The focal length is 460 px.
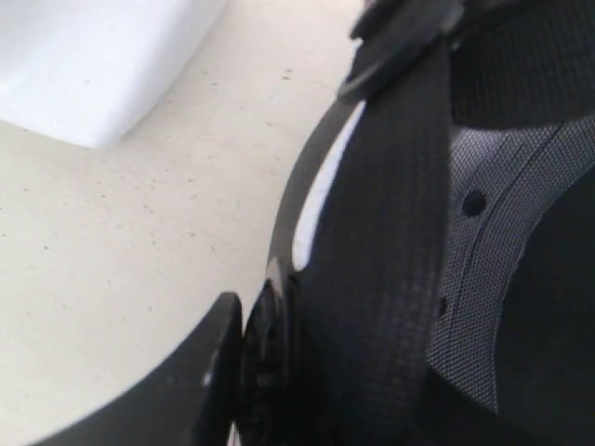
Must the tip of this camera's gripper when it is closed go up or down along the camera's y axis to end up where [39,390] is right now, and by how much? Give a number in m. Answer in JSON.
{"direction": "down", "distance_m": 0.061}

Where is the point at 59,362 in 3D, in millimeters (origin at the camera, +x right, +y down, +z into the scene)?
(-117, 79, 229)

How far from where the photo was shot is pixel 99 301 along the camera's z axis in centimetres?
23.3

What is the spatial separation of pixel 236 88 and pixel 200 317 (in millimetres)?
123

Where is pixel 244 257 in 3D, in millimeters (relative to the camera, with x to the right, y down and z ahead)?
(-27, 29, 244)

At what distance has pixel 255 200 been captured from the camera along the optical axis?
245 millimetres

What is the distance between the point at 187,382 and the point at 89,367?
0.185 metres

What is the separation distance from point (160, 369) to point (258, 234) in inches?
6.50

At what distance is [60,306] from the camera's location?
23.0cm

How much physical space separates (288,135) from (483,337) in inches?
5.39

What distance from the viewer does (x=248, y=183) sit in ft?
0.805

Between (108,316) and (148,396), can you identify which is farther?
(108,316)

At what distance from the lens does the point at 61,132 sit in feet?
0.660

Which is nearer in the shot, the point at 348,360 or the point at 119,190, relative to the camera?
the point at 348,360

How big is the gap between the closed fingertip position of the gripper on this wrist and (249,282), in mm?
126

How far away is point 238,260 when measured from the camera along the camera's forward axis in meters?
0.243

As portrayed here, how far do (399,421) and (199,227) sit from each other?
0.614 ft

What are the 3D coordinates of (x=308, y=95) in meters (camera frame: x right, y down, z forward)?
(0.007, -0.059, 0.252)

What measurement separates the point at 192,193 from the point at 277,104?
0.218 feet

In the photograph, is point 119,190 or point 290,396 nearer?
point 290,396

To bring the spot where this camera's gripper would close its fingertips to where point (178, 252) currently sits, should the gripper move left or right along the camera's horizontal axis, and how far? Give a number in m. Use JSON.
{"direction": "left", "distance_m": 0.060}

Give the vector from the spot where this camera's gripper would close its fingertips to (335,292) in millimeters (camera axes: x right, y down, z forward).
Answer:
(7, -17, -45)

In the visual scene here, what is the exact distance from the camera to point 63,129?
0.200 metres

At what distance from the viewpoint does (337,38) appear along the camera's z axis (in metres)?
0.255

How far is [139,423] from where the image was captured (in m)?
0.063
